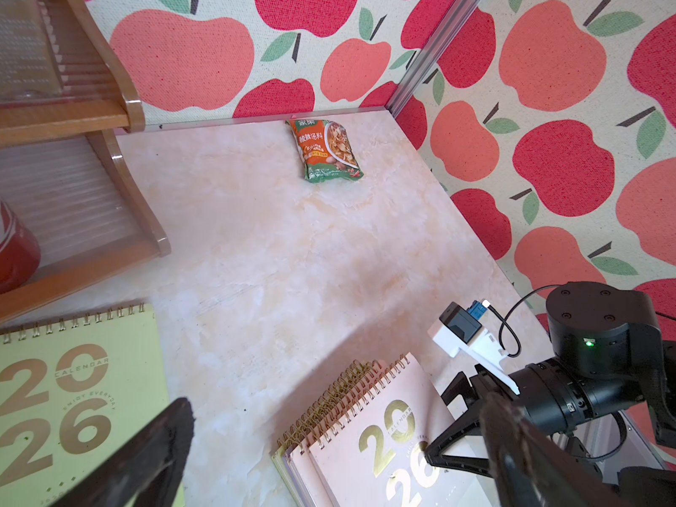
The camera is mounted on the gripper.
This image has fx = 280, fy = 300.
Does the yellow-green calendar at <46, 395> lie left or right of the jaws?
left

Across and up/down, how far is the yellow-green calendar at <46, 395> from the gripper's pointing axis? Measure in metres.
left 0.239 metres / down 0.121 metres

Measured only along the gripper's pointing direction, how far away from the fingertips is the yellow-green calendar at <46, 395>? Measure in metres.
approximately 0.097 metres

